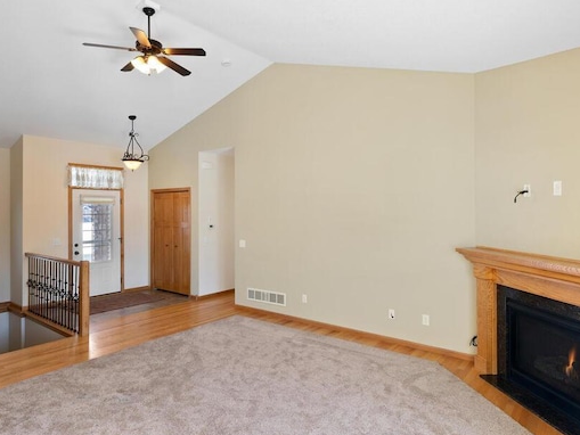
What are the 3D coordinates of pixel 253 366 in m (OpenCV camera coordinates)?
(-0.38, 1.55, 3.89)

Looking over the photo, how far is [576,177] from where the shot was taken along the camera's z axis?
3.19m

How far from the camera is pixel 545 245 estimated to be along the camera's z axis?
3.43 m

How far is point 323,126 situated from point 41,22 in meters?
3.41

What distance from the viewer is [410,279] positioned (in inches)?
177

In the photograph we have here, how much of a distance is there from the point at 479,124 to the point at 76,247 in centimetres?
661

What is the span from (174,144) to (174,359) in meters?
4.43

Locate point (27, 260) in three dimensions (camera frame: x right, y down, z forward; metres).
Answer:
(-4.31, 0.70, 6.00)

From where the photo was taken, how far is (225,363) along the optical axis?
12.9ft

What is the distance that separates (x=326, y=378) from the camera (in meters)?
3.62

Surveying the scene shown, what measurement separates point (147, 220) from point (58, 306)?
2627mm

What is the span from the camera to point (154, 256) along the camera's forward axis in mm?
7741

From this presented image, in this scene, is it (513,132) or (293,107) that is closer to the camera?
(513,132)

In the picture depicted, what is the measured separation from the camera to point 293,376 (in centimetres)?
366

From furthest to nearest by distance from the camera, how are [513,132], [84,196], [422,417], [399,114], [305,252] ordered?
1. [84,196]
2. [305,252]
3. [399,114]
4. [513,132]
5. [422,417]

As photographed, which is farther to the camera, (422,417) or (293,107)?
(293,107)

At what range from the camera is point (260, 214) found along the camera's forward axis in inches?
233

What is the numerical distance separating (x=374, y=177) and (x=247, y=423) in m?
3.14

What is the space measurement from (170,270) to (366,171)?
4.55m

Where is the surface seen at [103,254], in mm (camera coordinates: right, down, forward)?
(-3599, 712, 7092)

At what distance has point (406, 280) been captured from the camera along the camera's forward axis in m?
4.54

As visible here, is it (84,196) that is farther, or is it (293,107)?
(84,196)

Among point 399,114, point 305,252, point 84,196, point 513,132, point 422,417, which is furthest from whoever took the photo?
point 84,196
